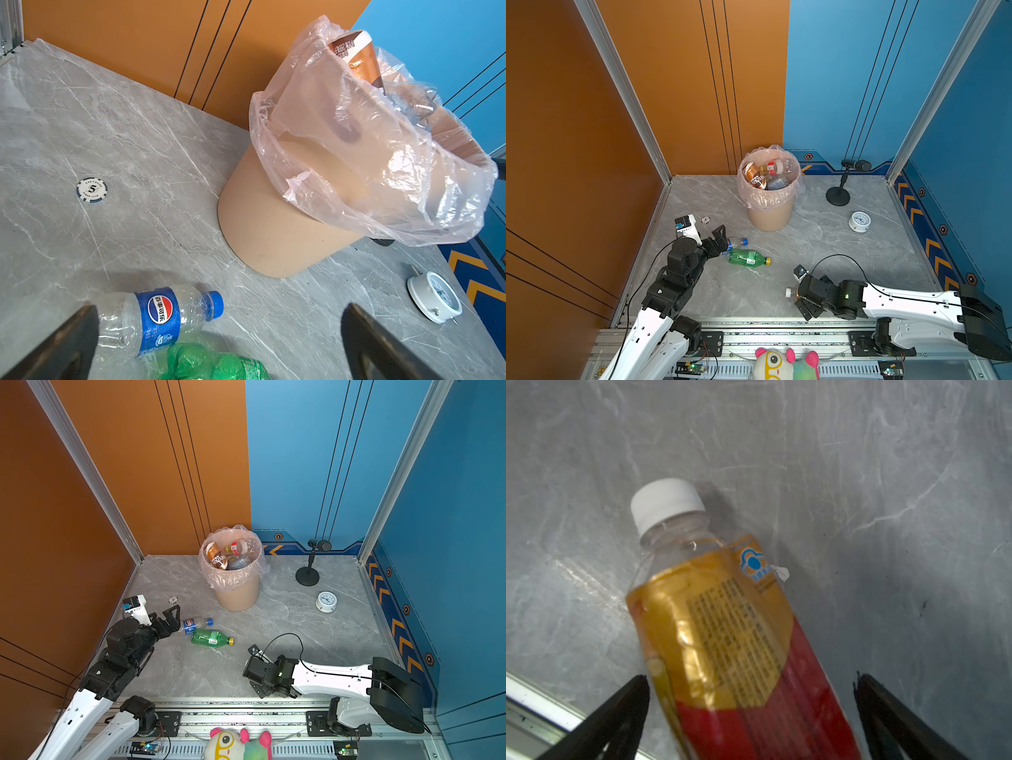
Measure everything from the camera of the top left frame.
Operator: Let me check the distance from the spot at pixel 35,119 to the blue-label bottle at 158,313. [centimeters] Digits only.
Robot: 34.1
Operator: closer to camera: the spot at pixel 17,275 or the spot at pixel 375,336?
Robot: spot at pixel 375,336
Operator: i need the depth for the blue-label bottle at 158,313
[centimeters] Digits only.
Robot: 25.0
Operator: Identify the one closer to the camera: the spot at pixel 83,258 or the spot at pixel 35,119.
Robot: spot at pixel 83,258
Operator: The spot at pixel 19,281 is how far from the camera, in centimeters? Digits only.
Robot: 24.4
